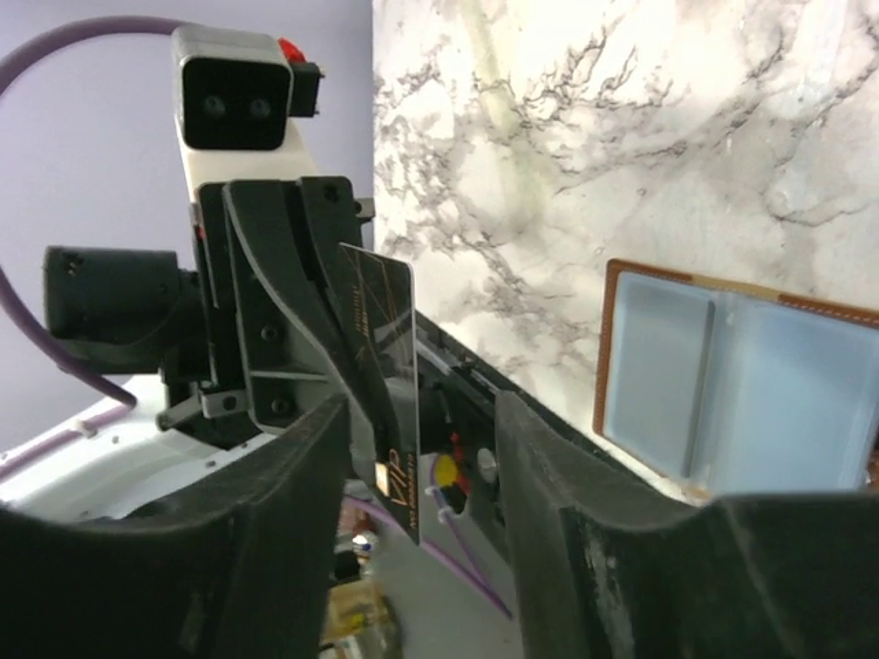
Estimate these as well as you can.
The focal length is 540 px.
How far to the side of the end effector does the card holder seen at (739,387) lie? Answer in a sentence.
The off-center distance of the card holder seen at (739,387) from the gripper centerline is 5.0 inches to the right.
Along the gripper's forward direction, how far do the fingertips have left to the card holder seen at (739,387)? Answer in a sentence.
The fingertips would draw even with the card holder seen at (739,387) after a forward move of 1.7 inches.
